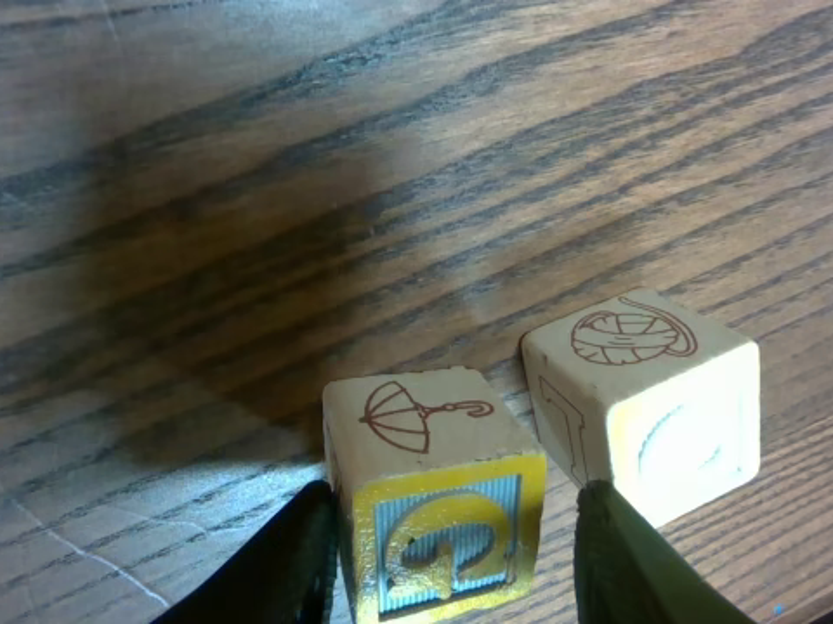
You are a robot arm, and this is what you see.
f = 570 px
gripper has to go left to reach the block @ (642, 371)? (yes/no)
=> no
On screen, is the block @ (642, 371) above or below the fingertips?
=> above
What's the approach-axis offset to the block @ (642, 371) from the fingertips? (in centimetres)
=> 0.7 centimetres
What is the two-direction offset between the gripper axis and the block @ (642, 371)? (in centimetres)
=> 3.2 centimetres to the right, 2.4 centimetres up
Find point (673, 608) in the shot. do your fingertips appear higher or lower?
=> higher
